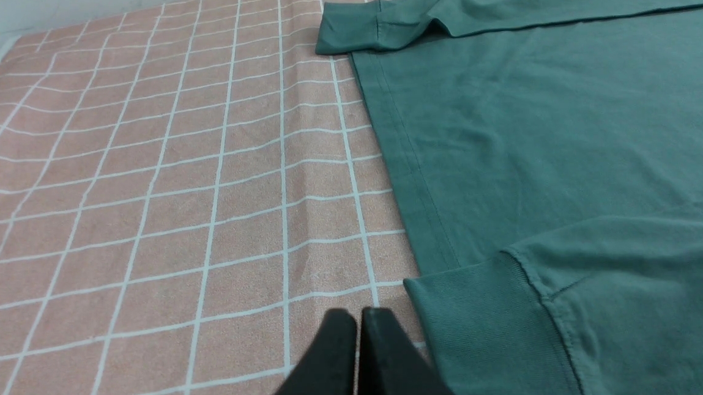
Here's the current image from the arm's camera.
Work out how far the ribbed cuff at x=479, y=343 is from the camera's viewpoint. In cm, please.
About 25.5 centimetres from the camera.
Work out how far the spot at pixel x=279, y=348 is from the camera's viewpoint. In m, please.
About 0.272 metres.
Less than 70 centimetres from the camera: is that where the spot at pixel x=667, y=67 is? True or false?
True.
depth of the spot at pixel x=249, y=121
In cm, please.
Looks like 44.3 centimetres.
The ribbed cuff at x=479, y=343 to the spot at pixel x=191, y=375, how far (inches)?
I get 5.5 inches.
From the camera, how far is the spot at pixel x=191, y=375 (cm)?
Maybe 26.8 centimetres.
